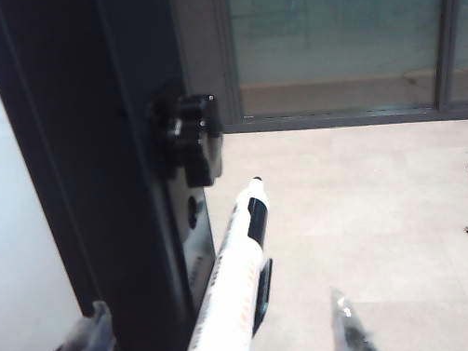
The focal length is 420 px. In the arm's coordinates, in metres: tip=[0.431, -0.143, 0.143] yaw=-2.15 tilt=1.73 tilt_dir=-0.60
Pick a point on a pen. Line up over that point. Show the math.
Pen: pixel (233, 289)
Spot straight below the gripper: (225, 345)
Offset right in the image ≈ 0.000 m
Offset up in the image ≈ 0.019 m
Image right, in the arm's axes = (cos(yaw), sin(yaw)) = (cos(-2.15), sin(-2.15)) = (-0.547, -0.837)
Image up, in the arm's axes = (-sin(yaw), cos(yaw)) = (0.837, -0.547)
Move = offset right × image right + offset up × image up = 0.000 × (-0.547, -0.837) + 0.019 × (0.837, -0.547) = (0.016, -0.010) m
Goal = tip + move = (0.431, -0.143) + (0.016, -0.010) = (0.447, -0.153) m
Length of the move = √(0.016² + (-0.010)²) = 0.019 m
Lined up before moving (within 0.02 m)? 0.019 < 0.02, so yes
